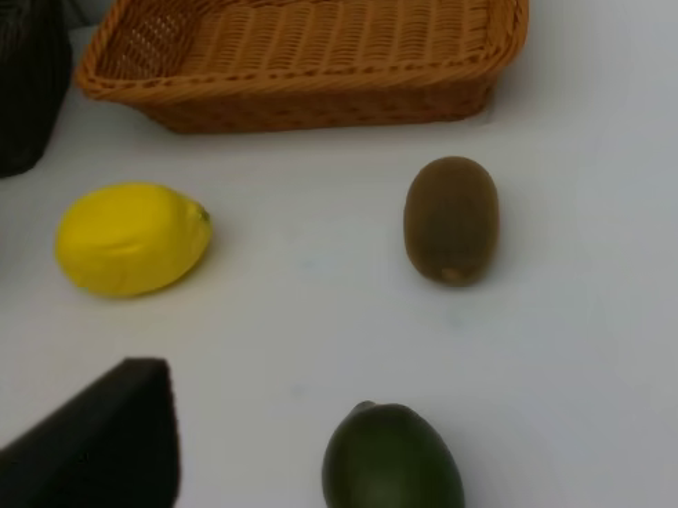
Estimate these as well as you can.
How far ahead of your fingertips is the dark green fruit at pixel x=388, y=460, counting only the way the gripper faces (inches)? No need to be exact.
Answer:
7 inches.
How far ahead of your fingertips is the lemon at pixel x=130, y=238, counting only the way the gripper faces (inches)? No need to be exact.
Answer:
12 inches.
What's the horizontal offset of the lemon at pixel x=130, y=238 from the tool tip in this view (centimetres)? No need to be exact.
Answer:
17 centimetres left.
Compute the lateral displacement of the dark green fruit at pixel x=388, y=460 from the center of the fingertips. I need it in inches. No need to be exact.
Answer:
1 inch left.
